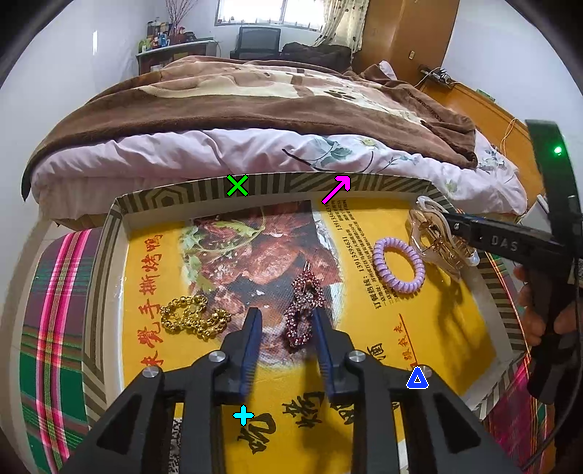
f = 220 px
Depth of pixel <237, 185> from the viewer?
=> Approximately 17.1cm.
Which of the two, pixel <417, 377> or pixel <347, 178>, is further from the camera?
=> Pixel <347, 178>.
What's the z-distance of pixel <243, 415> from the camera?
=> Approximately 9.9cm.
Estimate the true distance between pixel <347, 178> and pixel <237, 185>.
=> Approximately 9.9cm.
